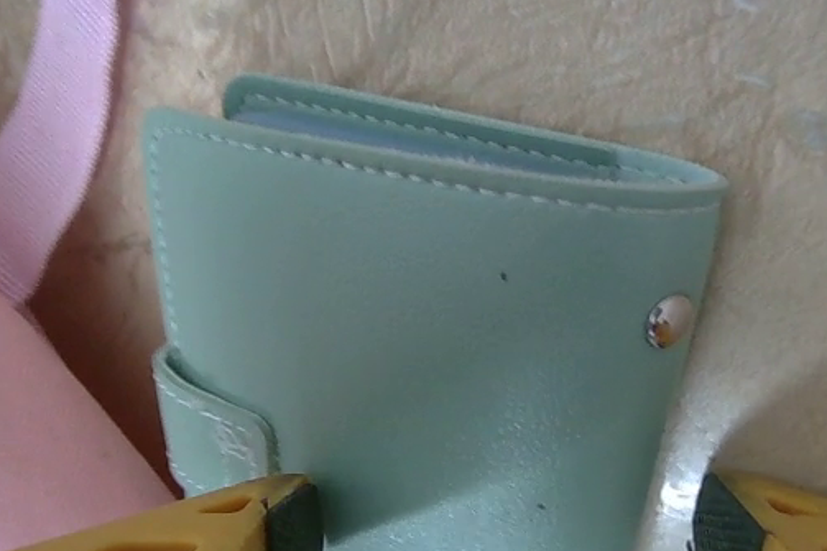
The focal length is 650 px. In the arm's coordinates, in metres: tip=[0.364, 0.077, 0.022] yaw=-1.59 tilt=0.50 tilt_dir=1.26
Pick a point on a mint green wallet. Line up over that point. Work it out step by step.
Mint green wallet: at (426, 356)
Spot straight below the gripper: (508, 502)
Gap right in the picture ≈ -0.008 m
Gap up in the picture ≈ 0.024 m
Picture right, in the arm's axes = (cos(yaw), sin(yaw)) = (cos(-1.59), sin(-1.59)) = (-0.019, -1.000)
Picture up, in the arm's axes = (-sin(yaw), cos(yaw)) = (1.000, -0.019)
Move = gap right * picture right + gap up * picture up = -0.008 * (-0.019, -1.000) + 0.024 * (1.000, -0.019) = (0.024, 0.008) m
New position = tip + move = (0.364, 0.077) + (0.024, 0.008) = (0.388, 0.085) m
Distance to move = sqrt(0.024^2 + 0.008^2) = 0.025 m
Lined up before moving (within 0.02 m)? 0.025 >= 0.02, so no
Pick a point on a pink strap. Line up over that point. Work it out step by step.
Pink strap: at (73, 76)
Spot straight below the gripper: (508, 502)
Gap right in the picture ≈ -0.106 m
Gap up in the picture ≈ 0.058 m
Picture right, in the arm's axes = (cos(yaw), sin(yaw)) = (cos(-1.59), sin(-1.59)) = (-0.019, -1.000)
Picture up, in the arm's axes = (-sin(yaw), cos(yaw)) = (1.000, -0.019)
Move = gap right * picture right + gap up * picture up = -0.106 * (-0.019, -1.000) + 0.058 * (1.000, -0.019) = (0.060, 0.105) m
New position = tip + move = (0.364, 0.077) + (0.060, 0.105) = (0.424, 0.182) m
Distance to move = sqrt(0.060^2 + 0.105^2) = 0.121 m
Lined up before moving (within 0.02 m)? 0.121 >= 0.02, so no
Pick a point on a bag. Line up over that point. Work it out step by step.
Bag: at (48, 438)
Spot straight below the gripper: (508, 502)
Gap right in the picture ≈ -0.093 m
Gap up in the picture ≈ -0.009 m, after correcting for the viewing angle (in raw pixels, the point is above the landing spot)
Picture right, in the arm's axes = (cos(yaw), sin(yaw)) = (cos(-1.59), sin(-1.59)) = (-0.019, -1.000)
Picture up, in the arm's axes = (-sin(yaw), cos(yaw)) = (1.000, -0.019)
Move = gap right * picture right + gap up * picture up = -0.093 * (-0.019, -1.000) + (-0.009) * (1.000, -0.019) = (-0.007, 0.093) m
New position = tip + move = (0.364, 0.077) + (-0.007, 0.093) = (0.357, 0.170) m
Distance to move = sqrt((-0.007)^2 + 0.093^2) = 0.093 m
Lined up before moving (within 0.02 m)? 0.093 >= 0.02, so no
